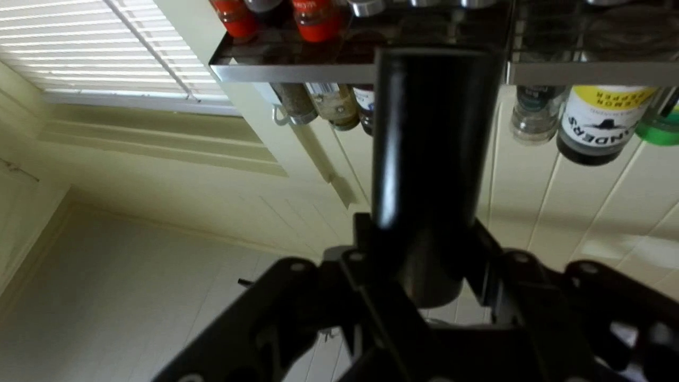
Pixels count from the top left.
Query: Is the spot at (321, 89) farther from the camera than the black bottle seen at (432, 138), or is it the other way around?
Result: the spot at (321, 89)
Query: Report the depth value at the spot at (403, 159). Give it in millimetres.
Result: approximately 124 mm
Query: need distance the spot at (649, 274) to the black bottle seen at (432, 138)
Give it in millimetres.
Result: approximately 892 mm
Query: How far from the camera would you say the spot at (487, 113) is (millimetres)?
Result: approximately 120 mm
